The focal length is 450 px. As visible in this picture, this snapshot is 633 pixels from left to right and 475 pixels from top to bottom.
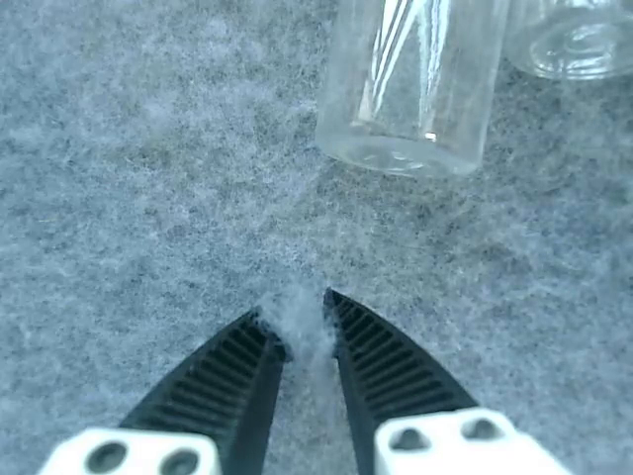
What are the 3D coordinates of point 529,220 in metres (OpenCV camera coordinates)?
(0.062, -0.005, 0.129)

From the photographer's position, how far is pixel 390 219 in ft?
0.433

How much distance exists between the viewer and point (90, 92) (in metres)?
0.141

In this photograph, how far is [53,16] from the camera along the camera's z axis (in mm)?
143

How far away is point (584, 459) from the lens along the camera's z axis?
0.408 ft

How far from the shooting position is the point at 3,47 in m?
0.144

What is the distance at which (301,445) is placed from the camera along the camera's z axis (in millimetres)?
132

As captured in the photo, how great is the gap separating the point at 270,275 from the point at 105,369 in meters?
0.059

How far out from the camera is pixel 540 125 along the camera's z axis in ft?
0.427

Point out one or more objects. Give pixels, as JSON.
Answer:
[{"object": "clear bottle", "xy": [406, 88]}]

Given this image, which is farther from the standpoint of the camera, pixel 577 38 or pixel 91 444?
pixel 577 38

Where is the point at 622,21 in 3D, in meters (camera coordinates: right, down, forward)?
(0.087, -0.061, 0.126)

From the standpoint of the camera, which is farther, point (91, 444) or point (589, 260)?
point (589, 260)

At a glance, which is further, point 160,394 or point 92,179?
point 92,179

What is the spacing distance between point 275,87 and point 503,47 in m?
0.068

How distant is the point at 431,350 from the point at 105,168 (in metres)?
0.114

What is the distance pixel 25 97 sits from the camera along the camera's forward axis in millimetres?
143

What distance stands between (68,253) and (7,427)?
0.190 feet
